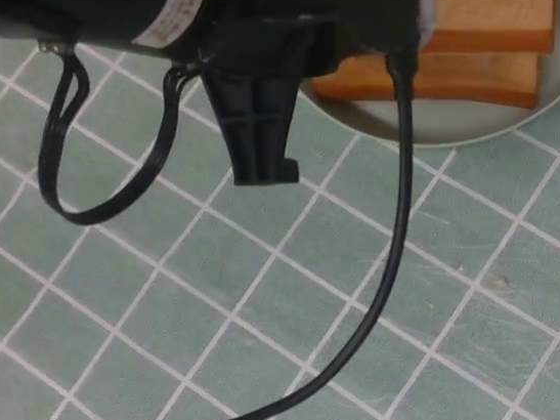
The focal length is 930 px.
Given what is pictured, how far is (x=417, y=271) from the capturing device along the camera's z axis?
459mm

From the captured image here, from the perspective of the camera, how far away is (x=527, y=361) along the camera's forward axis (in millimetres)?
429

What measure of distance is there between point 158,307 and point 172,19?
20.9cm

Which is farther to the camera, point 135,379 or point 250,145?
point 135,379

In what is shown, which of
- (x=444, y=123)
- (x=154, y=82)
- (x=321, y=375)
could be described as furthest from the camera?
(x=154, y=82)

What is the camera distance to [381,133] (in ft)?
1.574

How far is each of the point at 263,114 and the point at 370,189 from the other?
122 millimetres

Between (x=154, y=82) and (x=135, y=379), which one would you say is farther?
(x=154, y=82)

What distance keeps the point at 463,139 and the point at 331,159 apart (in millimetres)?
71

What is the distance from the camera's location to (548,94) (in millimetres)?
462

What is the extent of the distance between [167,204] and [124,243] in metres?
0.031

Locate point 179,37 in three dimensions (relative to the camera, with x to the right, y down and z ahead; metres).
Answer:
(-0.034, -0.059, 0.333)

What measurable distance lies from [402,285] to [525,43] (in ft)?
0.430

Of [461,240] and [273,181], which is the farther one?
[461,240]

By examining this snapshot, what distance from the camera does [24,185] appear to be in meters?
0.541

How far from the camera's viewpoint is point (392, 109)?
0.490 meters

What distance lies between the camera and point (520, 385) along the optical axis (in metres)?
0.426

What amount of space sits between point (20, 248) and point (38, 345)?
57 millimetres

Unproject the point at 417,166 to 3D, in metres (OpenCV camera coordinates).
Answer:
(0.071, -0.023, 0.479)

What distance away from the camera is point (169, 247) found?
1.648 ft

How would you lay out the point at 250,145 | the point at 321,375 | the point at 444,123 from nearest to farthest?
1. the point at 250,145
2. the point at 321,375
3. the point at 444,123

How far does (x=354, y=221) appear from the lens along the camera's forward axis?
0.478 m

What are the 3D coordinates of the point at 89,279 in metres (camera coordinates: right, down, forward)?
(-0.100, 0.037, 0.509)
